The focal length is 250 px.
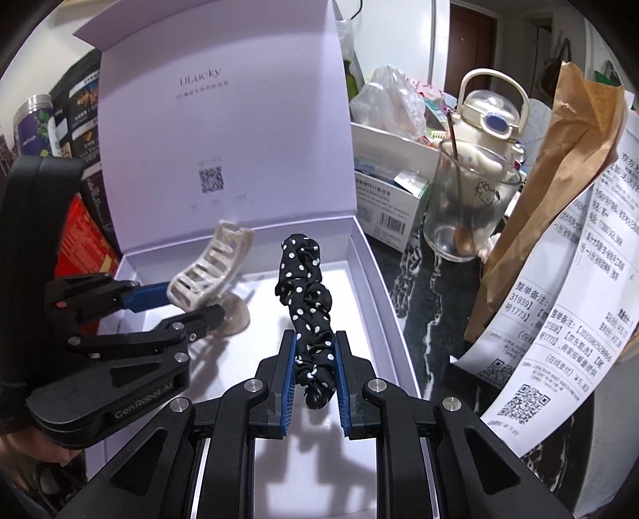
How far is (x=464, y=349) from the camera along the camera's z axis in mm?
177

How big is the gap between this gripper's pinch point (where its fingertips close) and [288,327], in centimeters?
7.2

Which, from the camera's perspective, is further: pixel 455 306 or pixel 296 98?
pixel 455 306

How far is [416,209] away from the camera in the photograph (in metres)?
0.202

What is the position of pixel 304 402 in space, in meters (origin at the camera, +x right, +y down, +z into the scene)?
(-0.008, 0.093, 0.160)

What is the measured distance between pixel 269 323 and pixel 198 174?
13.5 centimetres

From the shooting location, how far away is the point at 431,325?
0.195 metres

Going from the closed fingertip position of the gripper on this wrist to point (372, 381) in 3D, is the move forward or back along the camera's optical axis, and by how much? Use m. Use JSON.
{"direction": "back", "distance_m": 0.052}

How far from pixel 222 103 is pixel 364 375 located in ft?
0.645

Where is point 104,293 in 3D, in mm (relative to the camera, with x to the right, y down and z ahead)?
(-136, 14, 116)

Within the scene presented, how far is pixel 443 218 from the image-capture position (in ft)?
0.721

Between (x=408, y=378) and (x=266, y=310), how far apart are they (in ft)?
0.427

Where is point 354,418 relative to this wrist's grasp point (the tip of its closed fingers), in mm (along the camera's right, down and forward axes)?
(11, 8, -65)

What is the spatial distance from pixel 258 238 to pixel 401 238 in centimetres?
13.7

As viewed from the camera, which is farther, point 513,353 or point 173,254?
point 173,254

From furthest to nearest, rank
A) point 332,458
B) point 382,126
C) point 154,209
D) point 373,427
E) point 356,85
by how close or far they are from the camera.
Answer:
point 356,85
point 382,126
point 154,209
point 332,458
point 373,427

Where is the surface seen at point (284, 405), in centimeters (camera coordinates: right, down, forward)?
(-1.0, 4.3, 7.1)

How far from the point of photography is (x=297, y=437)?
0.143m

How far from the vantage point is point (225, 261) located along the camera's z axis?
0.165 m

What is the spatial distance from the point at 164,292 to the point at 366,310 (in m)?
0.156

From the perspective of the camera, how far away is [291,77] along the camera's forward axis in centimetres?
14.1

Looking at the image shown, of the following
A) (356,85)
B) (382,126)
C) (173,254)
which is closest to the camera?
(173,254)

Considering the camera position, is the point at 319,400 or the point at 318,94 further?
the point at 318,94

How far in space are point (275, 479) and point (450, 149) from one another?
1.057 feet

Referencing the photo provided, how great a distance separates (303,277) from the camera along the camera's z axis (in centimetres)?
13.2

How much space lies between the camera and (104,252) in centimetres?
16.9

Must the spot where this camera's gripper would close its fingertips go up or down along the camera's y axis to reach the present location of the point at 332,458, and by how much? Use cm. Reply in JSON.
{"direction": "down", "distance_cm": 9.0}
